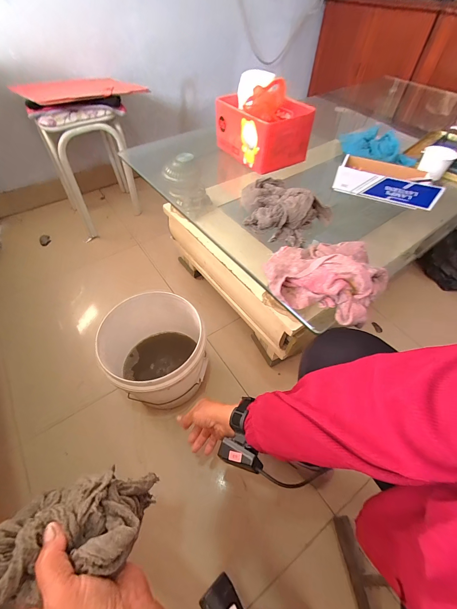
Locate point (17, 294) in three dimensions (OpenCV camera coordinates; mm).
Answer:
(-844, -40, 1056)

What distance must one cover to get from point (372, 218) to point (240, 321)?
61.0cm

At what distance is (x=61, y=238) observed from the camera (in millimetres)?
1203

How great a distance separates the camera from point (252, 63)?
1.475m

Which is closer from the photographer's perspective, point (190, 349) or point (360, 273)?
point (360, 273)

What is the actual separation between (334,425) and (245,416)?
15.3 cm

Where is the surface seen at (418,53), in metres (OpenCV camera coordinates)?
(0.910, -1.200, 1.262)

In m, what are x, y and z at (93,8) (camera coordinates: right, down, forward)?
(-0.504, -1.101, 0.983)

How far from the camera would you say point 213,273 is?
86.0cm

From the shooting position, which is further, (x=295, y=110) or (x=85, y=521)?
(x=295, y=110)

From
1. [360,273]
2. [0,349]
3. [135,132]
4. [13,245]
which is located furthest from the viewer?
[135,132]

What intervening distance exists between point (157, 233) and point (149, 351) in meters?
0.664

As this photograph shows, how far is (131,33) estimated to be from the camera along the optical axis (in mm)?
1109

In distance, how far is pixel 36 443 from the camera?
72.6cm

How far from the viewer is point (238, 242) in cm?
85.5

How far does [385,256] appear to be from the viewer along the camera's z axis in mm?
1012

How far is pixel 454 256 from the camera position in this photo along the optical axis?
1.042 meters

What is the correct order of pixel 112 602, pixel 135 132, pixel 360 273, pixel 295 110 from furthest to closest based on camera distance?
1. pixel 135 132
2. pixel 295 110
3. pixel 360 273
4. pixel 112 602

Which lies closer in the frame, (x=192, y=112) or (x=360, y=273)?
(x=360, y=273)

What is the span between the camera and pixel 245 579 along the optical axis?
56.5 cm

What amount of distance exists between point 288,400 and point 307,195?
1.333 feet

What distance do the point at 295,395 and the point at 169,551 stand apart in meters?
0.516

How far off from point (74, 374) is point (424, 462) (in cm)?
89.0
